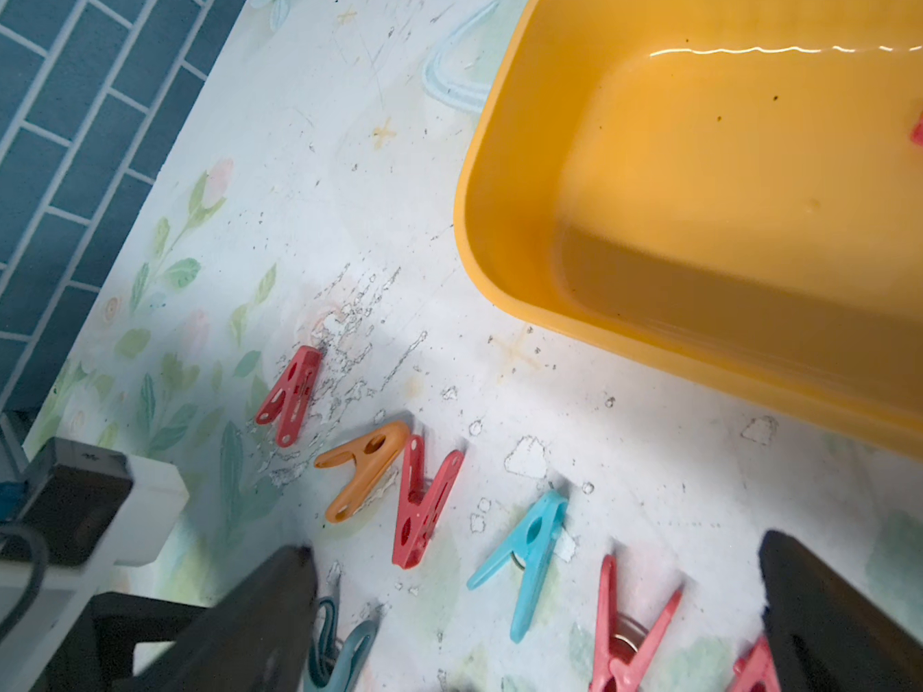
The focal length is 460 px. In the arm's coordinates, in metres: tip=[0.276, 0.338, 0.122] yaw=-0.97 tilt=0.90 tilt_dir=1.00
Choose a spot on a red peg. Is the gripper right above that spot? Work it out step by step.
Red peg: at (616, 659)
Where the gripper would land: (646, 519)
Gap right in the image: about -0.012 m
Gap up in the image: about -0.044 m
Image right, in the arm's axes = (cos(yaw), sin(yaw)) = (cos(-0.97), sin(-0.97)) = (0.565, -0.825)
Image up, in the arm's axes = (-sin(yaw), cos(yaw)) = (0.825, 0.565)
Move = gap right * image right + gap up * image up = -0.012 * (0.565, -0.825) + (-0.044) * (0.825, 0.565) = (-0.043, -0.015) m
Goal = tip + move = (0.276, 0.338) + (-0.043, -0.015) = (0.233, 0.323) m
Distance to move = sqrt((-0.043)^2 + (-0.015)^2) = 0.046 m
Lined up (within 0.02 m)? 0.046 >= 0.02, so no
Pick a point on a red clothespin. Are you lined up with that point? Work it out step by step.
Red clothespin: at (419, 501)
Where the gripper would land: (646, 519)
Gap right in the image: about -0.110 m
Gap up in the image: about 0.004 m
Image right, in the arm's axes = (cos(yaw), sin(yaw)) = (cos(-0.97), sin(-0.97)) = (0.565, -0.825)
Image up, in the arm's axes = (-sin(yaw), cos(yaw)) = (0.825, 0.565)
Move = gap right * image right + gap up * image up = -0.110 * (0.565, -0.825) + 0.004 * (0.825, 0.565) = (-0.059, 0.093) m
Goal = tip + move = (0.276, 0.338) + (-0.059, 0.093) = (0.217, 0.431) m
Distance to move = sqrt((-0.059)^2 + 0.093^2) = 0.110 m
Lined up (within 0.02 m)? 0.110 >= 0.02, so no
